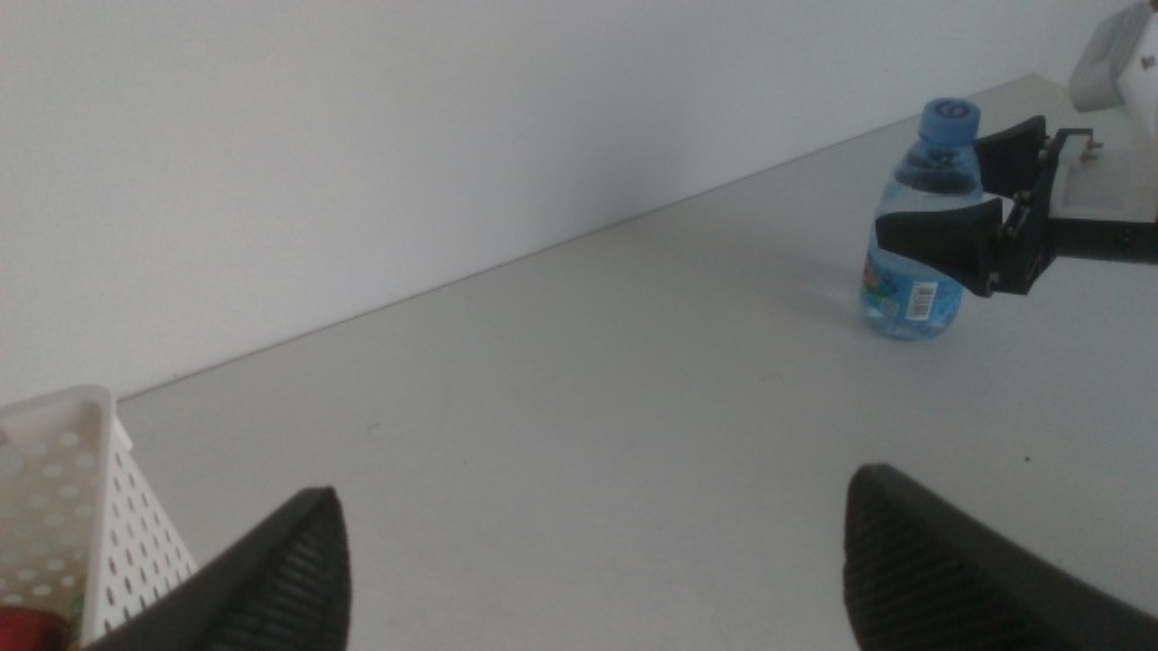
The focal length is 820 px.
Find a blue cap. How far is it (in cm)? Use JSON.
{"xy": [950, 118], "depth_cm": 47.9}
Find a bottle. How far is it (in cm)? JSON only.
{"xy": [911, 297], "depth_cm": 53.5}
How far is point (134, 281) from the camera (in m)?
0.551
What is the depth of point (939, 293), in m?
0.529
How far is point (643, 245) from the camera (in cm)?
67.6
